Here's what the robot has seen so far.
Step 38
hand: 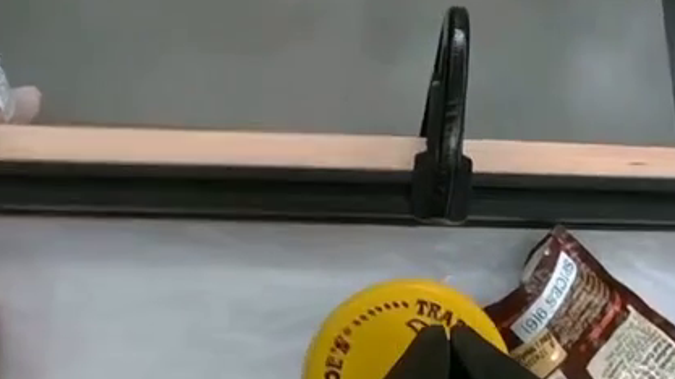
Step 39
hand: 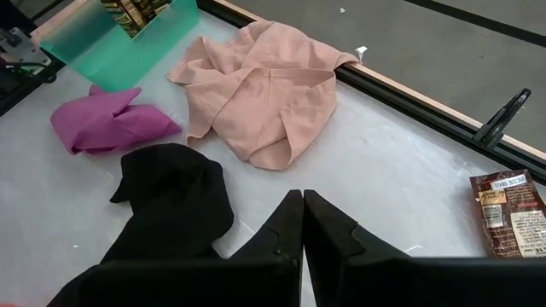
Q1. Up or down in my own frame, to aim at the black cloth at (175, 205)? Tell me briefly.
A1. Move the hand down.

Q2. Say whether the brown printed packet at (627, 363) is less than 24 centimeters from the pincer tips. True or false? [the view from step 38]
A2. true

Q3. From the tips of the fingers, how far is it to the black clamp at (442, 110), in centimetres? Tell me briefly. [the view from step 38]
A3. 13.2 centimeters from the fingertips.

